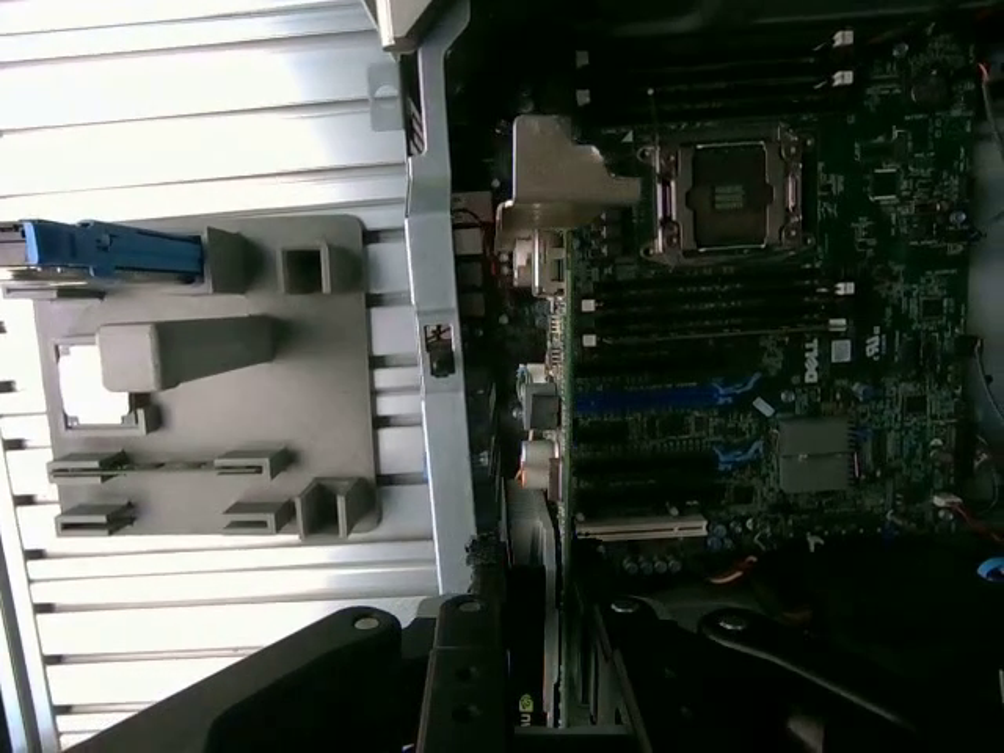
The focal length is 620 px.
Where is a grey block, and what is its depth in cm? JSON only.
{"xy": [151, 356], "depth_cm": 25.7}
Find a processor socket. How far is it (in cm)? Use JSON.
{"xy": [727, 187], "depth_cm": 35.7}
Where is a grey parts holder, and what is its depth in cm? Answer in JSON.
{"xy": [301, 399], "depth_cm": 40.2}
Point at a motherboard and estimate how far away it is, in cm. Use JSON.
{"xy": [761, 349], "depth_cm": 37.3}
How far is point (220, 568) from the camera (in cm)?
42.7
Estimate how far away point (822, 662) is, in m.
0.088
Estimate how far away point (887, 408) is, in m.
0.377
